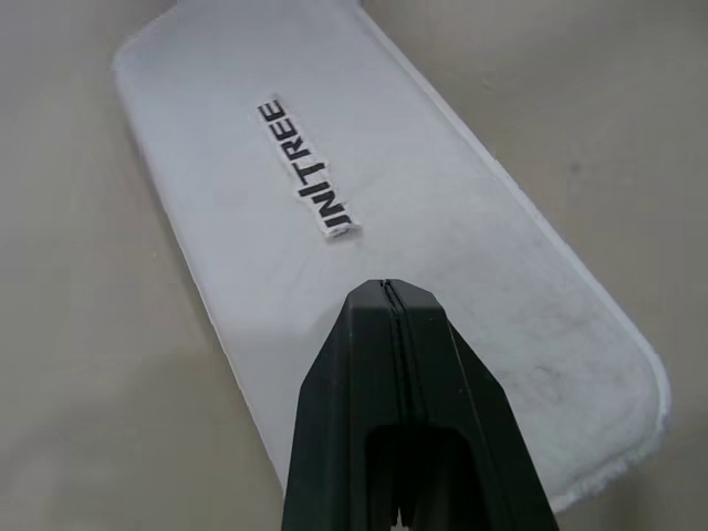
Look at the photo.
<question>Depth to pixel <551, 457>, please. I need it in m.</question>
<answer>approximately 0.085 m</answer>
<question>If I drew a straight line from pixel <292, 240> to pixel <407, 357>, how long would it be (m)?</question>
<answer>approximately 0.062 m</answer>
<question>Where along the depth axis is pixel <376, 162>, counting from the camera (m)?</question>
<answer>approximately 0.120 m</answer>
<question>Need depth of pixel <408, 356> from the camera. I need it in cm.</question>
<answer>approximately 6.6 cm</answer>
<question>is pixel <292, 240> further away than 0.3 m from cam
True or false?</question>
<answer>false</answer>
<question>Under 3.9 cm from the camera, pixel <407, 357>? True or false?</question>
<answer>false</answer>
